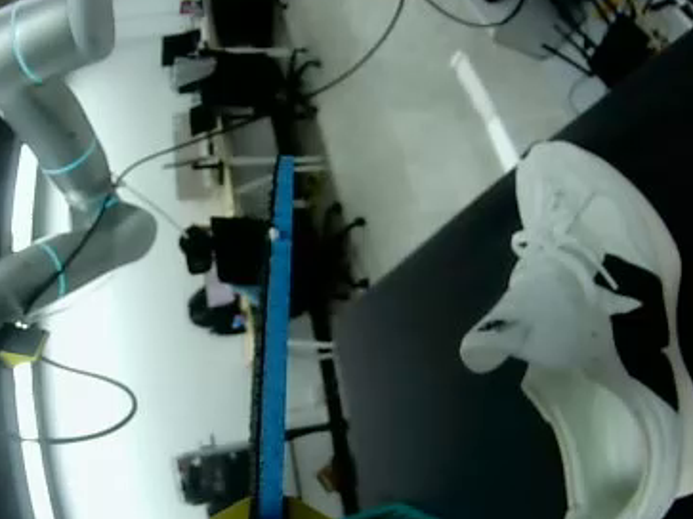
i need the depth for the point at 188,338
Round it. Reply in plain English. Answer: In camera coordinates, the point at 188,338 has a depth of 3.0 meters.
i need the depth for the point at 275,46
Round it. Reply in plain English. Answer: In camera coordinates, the point at 275,46 has a depth of 4.0 meters.
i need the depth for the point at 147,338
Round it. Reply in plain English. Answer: In camera coordinates, the point at 147,338 has a depth of 2.9 meters.
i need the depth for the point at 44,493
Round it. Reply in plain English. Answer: In camera coordinates, the point at 44,493 has a depth of 1.9 meters.
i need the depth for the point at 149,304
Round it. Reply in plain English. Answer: In camera coordinates, the point at 149,304 has a depth of 3.0 meters.
